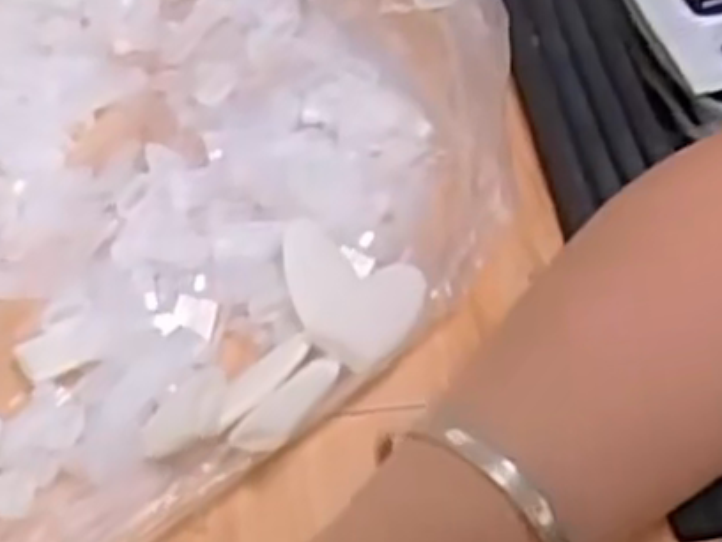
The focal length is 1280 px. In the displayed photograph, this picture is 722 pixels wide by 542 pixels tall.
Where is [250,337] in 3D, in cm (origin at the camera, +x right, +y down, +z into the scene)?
(-3.7, 2.2, 42.2)

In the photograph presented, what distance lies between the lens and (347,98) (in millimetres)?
482

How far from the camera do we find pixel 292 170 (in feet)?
1.506

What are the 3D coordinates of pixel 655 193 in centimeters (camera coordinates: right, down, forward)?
(8.6, -2.3, 38.1)

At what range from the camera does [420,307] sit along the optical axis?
41.6 centimetres

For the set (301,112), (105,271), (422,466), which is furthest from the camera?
(301,112)

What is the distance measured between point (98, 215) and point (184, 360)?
81 mm

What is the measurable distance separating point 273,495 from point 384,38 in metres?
0.183

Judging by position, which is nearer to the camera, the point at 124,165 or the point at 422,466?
the point at 422,466

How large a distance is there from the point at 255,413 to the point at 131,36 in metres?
0.209

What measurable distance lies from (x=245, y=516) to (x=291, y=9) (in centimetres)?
22.2

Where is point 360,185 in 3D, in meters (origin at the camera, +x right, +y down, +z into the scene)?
(0.000, -0.030, 0.454)

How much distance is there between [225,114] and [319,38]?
49mm

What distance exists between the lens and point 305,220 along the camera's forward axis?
1.433 feet

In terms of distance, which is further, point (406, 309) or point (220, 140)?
point (220, 140)

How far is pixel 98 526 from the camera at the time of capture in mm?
373

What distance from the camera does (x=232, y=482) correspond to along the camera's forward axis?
38.1 cm

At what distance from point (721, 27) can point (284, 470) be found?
29.3 centimetres

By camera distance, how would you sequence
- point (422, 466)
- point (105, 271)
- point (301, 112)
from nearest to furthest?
point (422, 466) < point (105, 271) < point (301, 112)

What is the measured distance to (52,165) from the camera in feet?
1.551

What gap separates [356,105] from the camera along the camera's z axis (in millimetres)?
479

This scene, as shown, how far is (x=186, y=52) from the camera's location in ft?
1.716

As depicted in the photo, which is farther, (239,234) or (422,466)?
(239,234)
